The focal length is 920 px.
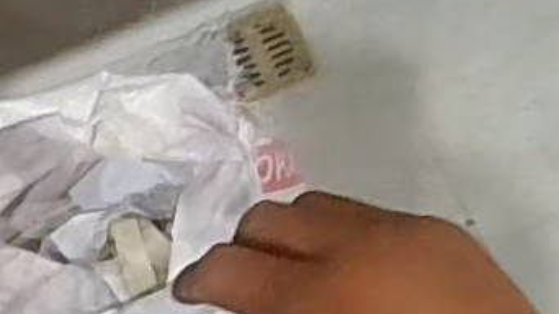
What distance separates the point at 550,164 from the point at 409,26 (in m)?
0.203

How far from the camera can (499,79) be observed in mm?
963

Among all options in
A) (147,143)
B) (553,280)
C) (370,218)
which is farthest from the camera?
(553,280)

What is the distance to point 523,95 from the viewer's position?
949 millimetres

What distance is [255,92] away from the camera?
3.143ft

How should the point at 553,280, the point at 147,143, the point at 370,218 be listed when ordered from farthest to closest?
1. the point at 553,280
2. the point at 147,143
3. the point at 370,218

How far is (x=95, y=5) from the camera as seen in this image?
1.001m

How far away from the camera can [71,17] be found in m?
1.002

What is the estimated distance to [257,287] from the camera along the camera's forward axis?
289 mm

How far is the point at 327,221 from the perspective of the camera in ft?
0.982

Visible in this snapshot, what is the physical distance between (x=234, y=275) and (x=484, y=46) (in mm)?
738

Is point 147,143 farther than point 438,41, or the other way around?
point 438,41

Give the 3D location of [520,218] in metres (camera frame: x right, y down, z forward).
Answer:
(0.241, 0.062, 0.933)

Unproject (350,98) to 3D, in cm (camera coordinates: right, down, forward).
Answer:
(7.3, -6.0, 95.6)

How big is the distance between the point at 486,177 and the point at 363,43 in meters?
0.188

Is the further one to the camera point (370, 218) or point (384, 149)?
point (384, 149)

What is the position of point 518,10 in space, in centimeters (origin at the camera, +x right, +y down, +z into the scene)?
(25.3, -15.5, 99.3)

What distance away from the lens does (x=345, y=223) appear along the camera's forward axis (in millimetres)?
294

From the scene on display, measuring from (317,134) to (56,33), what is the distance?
31.3 centimetres

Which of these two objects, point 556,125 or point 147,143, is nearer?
point 147,143

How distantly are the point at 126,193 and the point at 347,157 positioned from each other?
0.746ft

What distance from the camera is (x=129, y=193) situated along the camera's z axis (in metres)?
0.843

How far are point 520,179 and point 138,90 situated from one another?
17.42 inches
